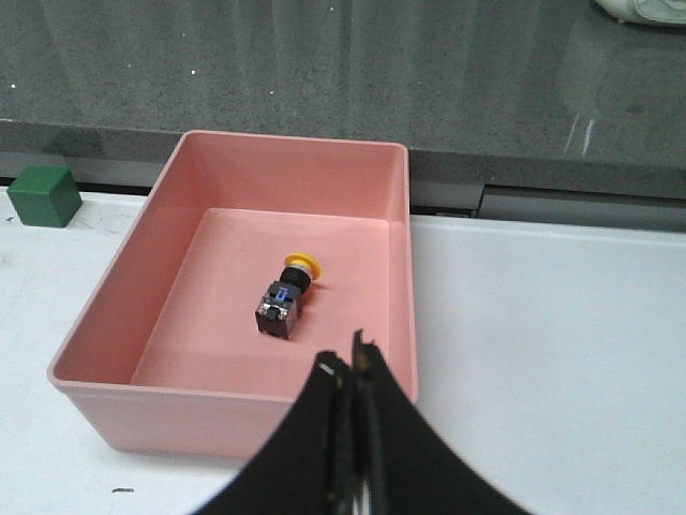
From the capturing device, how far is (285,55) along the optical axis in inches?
28.97

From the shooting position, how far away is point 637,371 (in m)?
0.476

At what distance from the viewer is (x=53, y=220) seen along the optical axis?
1.919 feet

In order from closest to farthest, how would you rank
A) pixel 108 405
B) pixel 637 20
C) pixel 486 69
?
pixel 108 405 < pixel 486 69 < pixel 637 20

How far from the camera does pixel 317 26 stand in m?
0.820

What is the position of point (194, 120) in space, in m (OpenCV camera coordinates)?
(-0.163, -0.139, 0.594)

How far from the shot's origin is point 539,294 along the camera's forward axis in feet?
1.775

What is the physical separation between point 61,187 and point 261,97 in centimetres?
24.6

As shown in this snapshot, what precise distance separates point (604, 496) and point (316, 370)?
1.273ft

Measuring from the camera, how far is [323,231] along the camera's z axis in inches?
23.53

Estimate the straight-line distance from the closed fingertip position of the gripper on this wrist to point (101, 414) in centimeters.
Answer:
30.6

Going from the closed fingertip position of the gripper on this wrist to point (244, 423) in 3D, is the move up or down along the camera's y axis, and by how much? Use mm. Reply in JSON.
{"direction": "down", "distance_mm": 87}

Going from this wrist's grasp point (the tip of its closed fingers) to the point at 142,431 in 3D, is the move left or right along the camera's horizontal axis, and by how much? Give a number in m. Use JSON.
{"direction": "left", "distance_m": 0.143}

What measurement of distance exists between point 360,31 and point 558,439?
634 millimetres

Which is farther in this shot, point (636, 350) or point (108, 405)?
point (636, 350)

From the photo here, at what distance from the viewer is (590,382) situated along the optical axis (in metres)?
0.466

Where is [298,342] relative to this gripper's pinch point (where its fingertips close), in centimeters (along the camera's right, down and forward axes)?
(-4.1, 5.7, 36.5)

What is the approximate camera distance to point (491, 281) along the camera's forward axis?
55.3 cm

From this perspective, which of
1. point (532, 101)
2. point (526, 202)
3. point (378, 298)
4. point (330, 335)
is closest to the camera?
point (330, 335)

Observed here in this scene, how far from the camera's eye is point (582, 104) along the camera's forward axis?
657 mm

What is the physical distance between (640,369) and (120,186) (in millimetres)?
588

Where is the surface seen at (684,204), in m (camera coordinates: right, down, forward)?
(0.388, -0.046, 0.600)

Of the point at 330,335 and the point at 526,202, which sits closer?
the point at 330,335

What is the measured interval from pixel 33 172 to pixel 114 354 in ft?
0.930

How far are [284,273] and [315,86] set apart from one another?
285 mm

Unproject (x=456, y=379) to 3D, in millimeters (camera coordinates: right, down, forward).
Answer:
(102, 117, 463)

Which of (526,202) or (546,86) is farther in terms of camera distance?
(546,86)
